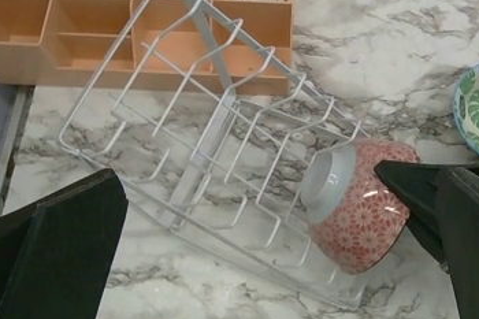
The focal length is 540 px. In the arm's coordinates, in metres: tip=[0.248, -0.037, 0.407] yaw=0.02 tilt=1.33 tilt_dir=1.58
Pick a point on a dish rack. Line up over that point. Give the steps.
Dish rack: pixel (211, 160)
Going straight down, the gripper lands at: (279, 315)
Offset right in the image: about -0.072 m
Offset up in the image: about 0.150 m
Image right, in the arm's axes = (cos(yaw), sin(yaw)) = (cos(0.02), sin(0.02)) = (1.000, 0.020)
Image up, in the arm's axes = (-sin(yaw), cos(yaw)) = (-0.020, 1.000)
Move = offset right * image right + offset up * image up = -0.072 * (1.000, 0.020) + 0.150 * (-0.020, 1.000) = (-0.075, 0.149) m
Goal = tip + move = (0.248, -0.037) + (-0.075, 0.149) = (0.173, 0.112) m
Length of the move = sqrt((-0.075)^2 + 0.149^2) = 0.167 m
Lined up to begin with (within 0.02 m)? 0.167 >= 0.02, so no
